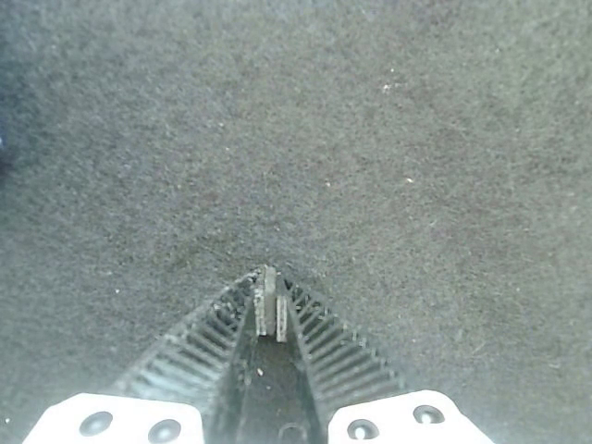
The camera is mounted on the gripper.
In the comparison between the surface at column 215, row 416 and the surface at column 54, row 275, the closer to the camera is the surface at column 215, row 416.
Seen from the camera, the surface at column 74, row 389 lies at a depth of 13.6cm.
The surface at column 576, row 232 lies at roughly 12.0cm from the camera.
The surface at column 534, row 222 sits 12.0cm from the camera.
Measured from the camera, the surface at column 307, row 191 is 12.1cm away.
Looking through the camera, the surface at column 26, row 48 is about 11.6cm away.
